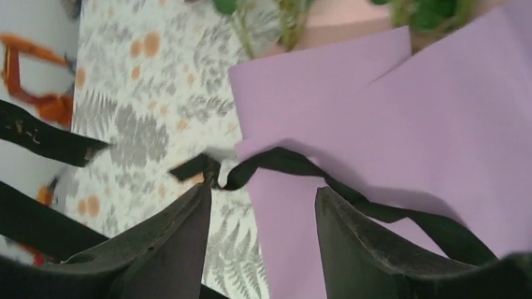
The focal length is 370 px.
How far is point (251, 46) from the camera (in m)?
0.438
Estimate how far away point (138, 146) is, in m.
0.569
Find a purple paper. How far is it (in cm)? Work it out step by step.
Pixel: (309, 75)
Edges: (236, 103), (409, 50)
Span in the image = sqrt((409 - 236)^2 + (103 - 50)^2) = 181 px
Real span: about 17.4 cm
Distance = focal length * real span / span in the image = 370 * 17.4 / 181 = 35.6 cm
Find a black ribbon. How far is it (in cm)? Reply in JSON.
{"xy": [461, 245], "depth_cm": 26.4}
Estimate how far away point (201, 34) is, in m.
0.490
